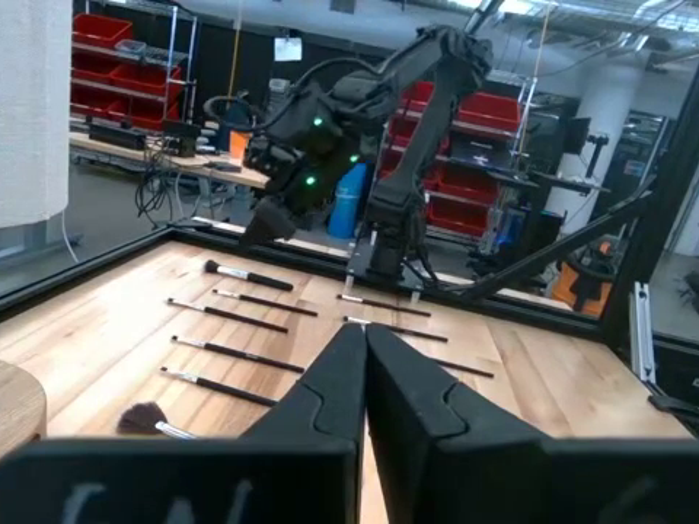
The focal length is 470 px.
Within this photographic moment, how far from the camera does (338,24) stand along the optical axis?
14.463 feet

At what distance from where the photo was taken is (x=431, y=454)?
0.203ft

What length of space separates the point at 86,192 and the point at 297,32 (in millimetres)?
2430

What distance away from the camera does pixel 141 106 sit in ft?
13.706

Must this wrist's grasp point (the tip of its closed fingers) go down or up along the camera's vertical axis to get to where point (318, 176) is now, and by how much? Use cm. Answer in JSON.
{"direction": "up", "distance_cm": 12.5}

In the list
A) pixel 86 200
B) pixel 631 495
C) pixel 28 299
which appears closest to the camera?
pixel 631 495

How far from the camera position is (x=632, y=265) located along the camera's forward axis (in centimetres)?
71.0

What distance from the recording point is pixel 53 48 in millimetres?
222

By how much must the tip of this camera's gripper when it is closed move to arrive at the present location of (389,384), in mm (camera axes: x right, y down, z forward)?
(3, 1, -29)

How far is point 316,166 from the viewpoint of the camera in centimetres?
57.8

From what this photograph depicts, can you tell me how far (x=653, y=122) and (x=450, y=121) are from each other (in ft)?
13.915

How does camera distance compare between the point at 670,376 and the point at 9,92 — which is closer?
the point at 9,92

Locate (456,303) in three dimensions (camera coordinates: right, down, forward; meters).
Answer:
(0.168, 0.066, 0.756)

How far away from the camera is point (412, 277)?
0.786 m

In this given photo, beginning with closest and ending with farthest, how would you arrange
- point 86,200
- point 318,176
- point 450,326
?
point 318,176
point 450,326
point 86,200

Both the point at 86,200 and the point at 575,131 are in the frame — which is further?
the point at 575,131

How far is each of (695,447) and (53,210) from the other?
0.274 metres

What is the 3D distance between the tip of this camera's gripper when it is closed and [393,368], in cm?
2.9

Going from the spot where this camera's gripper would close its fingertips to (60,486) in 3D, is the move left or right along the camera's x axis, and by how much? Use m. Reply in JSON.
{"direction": "left", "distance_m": 0.025}

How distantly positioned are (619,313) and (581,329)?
5.7 cm

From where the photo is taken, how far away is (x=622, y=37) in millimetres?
4234

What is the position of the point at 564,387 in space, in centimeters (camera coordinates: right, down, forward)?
(25.2, 14.9, 56.7)

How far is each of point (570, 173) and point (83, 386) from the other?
4.119 m

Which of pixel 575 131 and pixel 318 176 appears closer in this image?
pixel 318 176

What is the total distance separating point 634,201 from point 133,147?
193.9cm

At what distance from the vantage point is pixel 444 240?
408.6 cm

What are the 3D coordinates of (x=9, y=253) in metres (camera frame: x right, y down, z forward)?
(-1.815, -0.043, 2.396)
